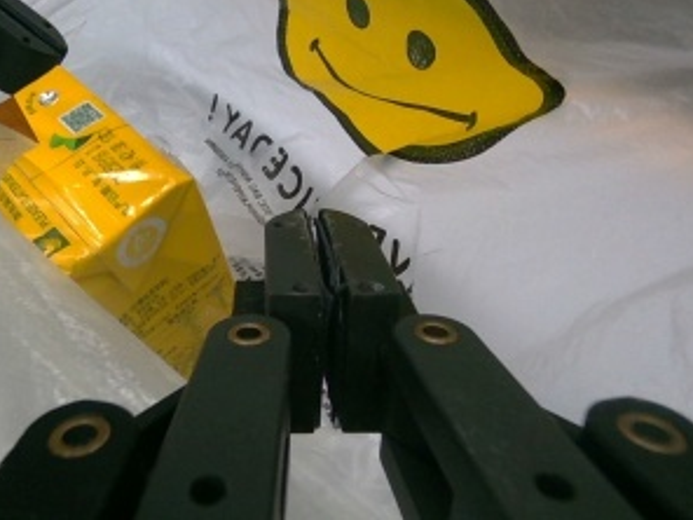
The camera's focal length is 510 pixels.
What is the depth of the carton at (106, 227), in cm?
11.7
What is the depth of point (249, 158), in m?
0.265
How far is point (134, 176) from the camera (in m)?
0.122
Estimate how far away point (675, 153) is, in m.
0.241
